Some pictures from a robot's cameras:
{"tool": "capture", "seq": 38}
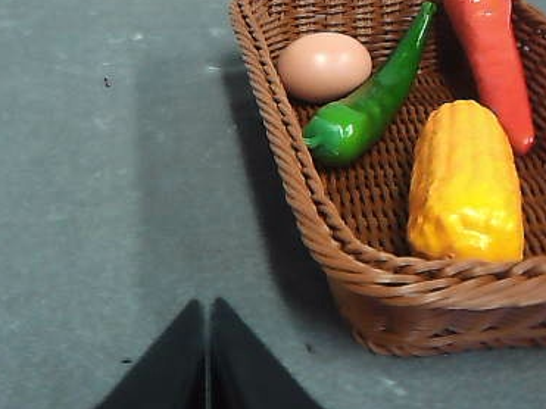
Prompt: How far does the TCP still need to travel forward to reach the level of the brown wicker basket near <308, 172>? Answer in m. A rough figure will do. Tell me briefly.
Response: Around 0.15m forward.

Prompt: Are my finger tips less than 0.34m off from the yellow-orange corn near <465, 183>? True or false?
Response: true

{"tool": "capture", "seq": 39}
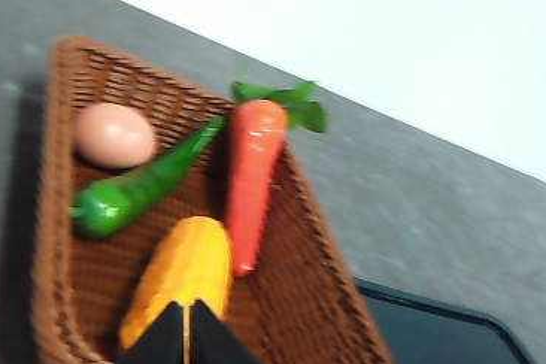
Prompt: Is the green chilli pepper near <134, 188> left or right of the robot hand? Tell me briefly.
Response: Hmm, left.

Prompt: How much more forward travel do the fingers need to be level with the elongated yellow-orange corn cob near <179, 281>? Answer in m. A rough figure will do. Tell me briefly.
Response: 0.19m.

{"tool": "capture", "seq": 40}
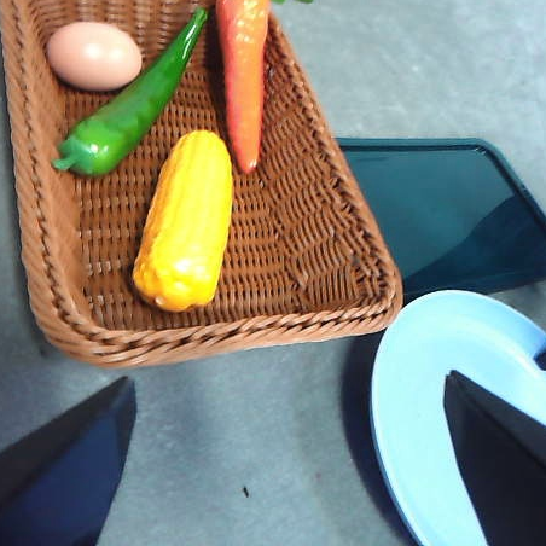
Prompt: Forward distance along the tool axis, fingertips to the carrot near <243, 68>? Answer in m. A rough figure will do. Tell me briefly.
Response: I'd say 0.32m.

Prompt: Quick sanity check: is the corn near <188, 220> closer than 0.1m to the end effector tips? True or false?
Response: false

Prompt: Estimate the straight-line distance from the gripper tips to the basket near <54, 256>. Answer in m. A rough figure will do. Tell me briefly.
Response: 0.17m from the fingertips.

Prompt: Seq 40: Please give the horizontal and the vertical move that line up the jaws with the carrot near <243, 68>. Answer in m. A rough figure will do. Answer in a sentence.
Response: Move 0.04m left and 0.06m up to align with the carrot near <243, 68>.

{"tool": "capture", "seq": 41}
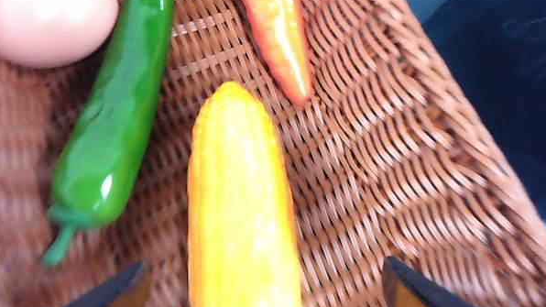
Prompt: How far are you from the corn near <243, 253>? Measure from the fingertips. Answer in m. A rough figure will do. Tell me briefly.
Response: About 0.04m from the corn near <243, 253>.

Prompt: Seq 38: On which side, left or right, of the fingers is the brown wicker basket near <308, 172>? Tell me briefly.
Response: Hmm, right.

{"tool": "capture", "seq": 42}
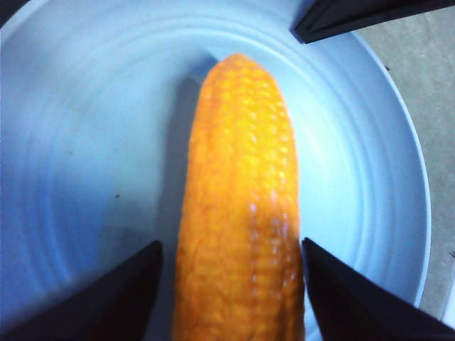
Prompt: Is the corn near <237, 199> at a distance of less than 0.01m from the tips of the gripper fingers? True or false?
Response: false

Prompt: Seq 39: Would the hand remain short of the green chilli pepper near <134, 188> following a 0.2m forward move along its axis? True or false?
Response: true

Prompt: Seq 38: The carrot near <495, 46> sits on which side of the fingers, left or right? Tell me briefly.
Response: Right, as far as I can tell.

